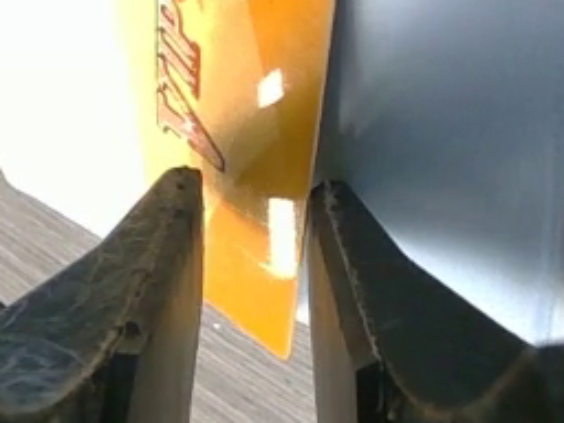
### Do you think the spot at (349, 45) or the spot at (296, 294) is closer to the camera?
Options: the spot at (296, 294) | the spot at (349, 45)
the spot at (349, 45)

### Quick one: depth of the spot at (382, 417)?
Options: 1.3 inches | 2.7 inches | 0.6 inches | 0.3 inches
2.7 inches

### If I'm looking through this camera, how far away is the spot at (144, 349)?
Options: 2.4 inches | 3.5 inches
3.5 inches

### how about the spot at (360, 82), is it farther than 4 inches from the camera
Options: Yes | No
Yes

### Estimate the distance between the camera and the spot at (113, 3).
Options: 3.4 inches | 10.6 inches | 6.0 inches
6.0 inches

### Checking: how far is the spot at (543, 305) from my camera right now?
Options: 8.5 inches | 14.0 inches | 23.1 inches | 5.2 inches
5.2 inches

